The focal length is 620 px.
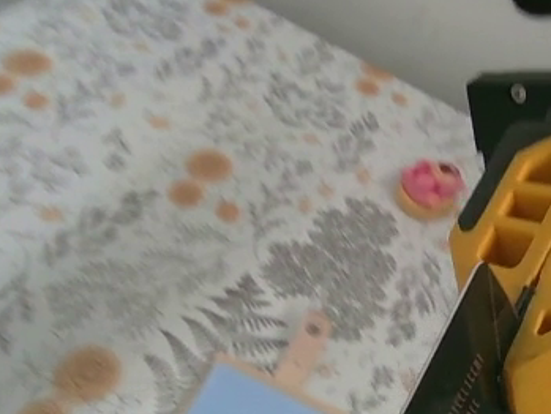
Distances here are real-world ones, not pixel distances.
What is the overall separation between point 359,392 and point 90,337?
0.189 metres

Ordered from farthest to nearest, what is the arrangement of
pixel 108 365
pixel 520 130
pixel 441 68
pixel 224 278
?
pixel 441 68 > pixel 224 278 > pixel 108 365 > pixel 520 130

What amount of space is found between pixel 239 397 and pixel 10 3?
0.489 meters

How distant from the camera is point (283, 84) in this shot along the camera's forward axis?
2.179ft

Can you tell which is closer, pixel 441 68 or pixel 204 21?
pixel 204 21

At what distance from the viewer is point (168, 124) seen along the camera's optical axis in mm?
590

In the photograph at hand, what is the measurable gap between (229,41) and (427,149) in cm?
24.6

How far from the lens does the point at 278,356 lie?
0.444m

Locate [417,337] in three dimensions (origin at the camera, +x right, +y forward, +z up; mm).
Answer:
(111, 473, -102)

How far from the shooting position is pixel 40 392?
0.401 meters

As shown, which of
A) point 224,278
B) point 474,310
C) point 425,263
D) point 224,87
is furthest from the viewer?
point 224,87

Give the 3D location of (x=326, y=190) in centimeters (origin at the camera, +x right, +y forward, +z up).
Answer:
(4.7, 56.7, 1.5)

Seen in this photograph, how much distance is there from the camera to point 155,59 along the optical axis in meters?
0.653

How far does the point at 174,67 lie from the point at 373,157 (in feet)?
0.723

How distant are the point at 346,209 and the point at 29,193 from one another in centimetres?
25.9

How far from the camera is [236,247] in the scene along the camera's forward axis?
506 millimetres

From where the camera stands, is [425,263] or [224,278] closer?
[224,278]

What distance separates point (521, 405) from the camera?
0.385ft

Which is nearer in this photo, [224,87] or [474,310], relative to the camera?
[474,310]

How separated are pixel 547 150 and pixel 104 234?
401mm

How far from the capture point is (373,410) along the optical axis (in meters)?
0.427

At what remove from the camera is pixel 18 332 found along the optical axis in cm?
42.7

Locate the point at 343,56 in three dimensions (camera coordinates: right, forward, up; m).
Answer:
(0.079, 0.721, 0.173)
